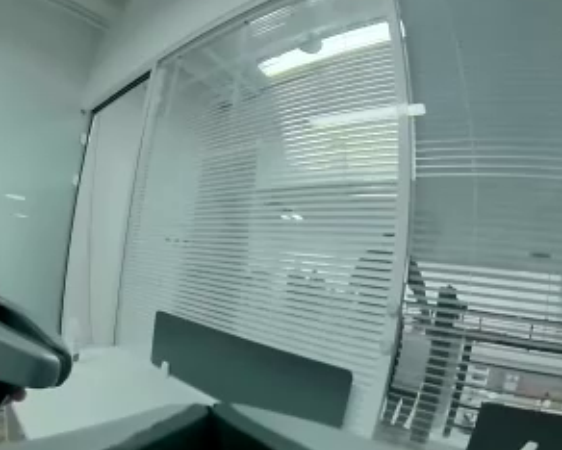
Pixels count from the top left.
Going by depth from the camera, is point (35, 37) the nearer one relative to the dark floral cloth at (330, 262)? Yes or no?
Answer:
not in the image
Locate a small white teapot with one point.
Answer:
not in view
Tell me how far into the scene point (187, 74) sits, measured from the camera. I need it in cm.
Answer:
132 cm
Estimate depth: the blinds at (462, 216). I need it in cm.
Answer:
71 cm
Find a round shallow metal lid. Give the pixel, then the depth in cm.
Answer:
not in the image
